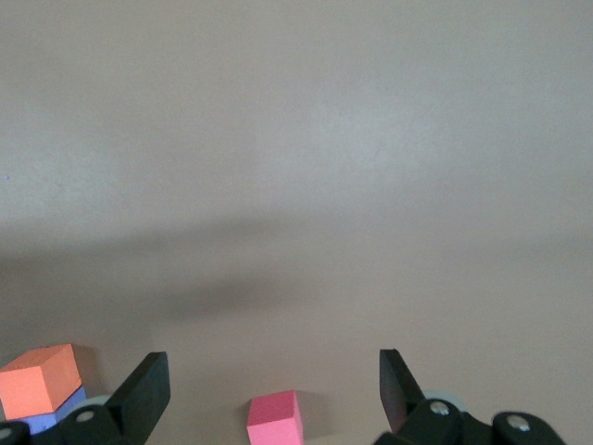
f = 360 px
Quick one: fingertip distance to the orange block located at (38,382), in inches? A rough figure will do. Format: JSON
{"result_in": 17}
